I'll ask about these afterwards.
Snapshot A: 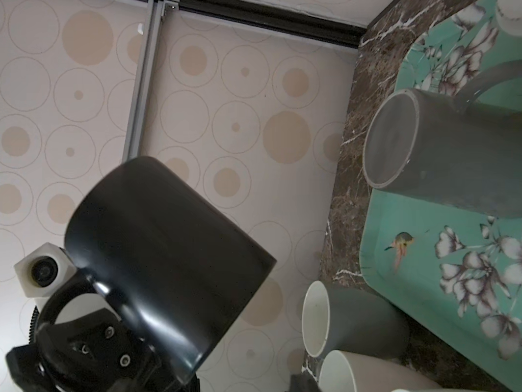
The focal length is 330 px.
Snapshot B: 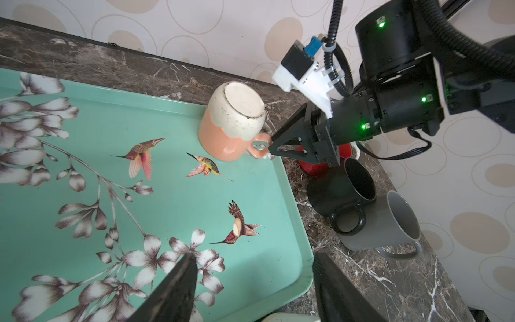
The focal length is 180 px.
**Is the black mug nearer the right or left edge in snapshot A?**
Left

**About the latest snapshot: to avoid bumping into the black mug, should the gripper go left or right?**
Left

